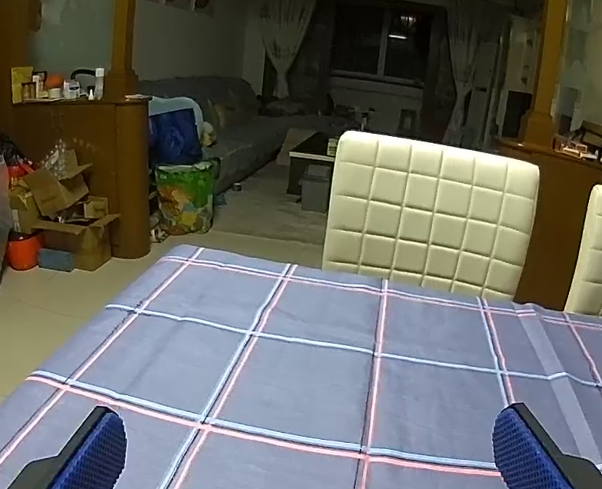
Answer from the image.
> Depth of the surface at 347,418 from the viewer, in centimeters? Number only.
44
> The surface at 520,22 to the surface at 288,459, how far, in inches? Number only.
203
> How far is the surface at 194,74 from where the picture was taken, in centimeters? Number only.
467
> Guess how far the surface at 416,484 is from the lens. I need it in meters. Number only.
0.36
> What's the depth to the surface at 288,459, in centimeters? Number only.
39
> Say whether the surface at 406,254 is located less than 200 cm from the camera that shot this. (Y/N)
Y
